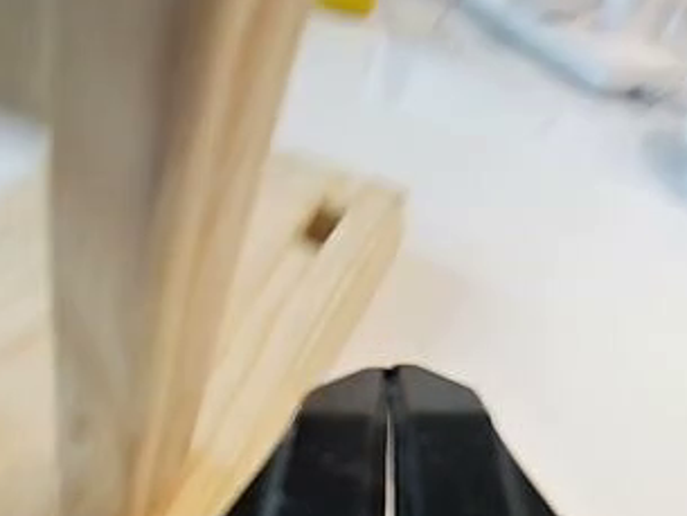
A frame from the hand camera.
Query: Less than 15 inches from the camera: is that where the spot at x=616, y=46 is?
Result: No
Query: Give me the direct distance from the spot at x=379, y=237 to the spot at x=629, y=89. Answer in inches. No need to be exact.
Result: Around 16 inches
Query: Give me the depth of the spot at x=629, y=89. Answer in inches. No need to be exact.
Result: Around 24 inches
Query: Report the depth value at the spot at x=197, y=12. Answer in inches. No need to be exact.
Result: Around 3 inches
Query: dist the spot at x=264, y=303 to the spot at x=616, y=46? Answer in inches. No need to be exact.
Result: Around 20 inches
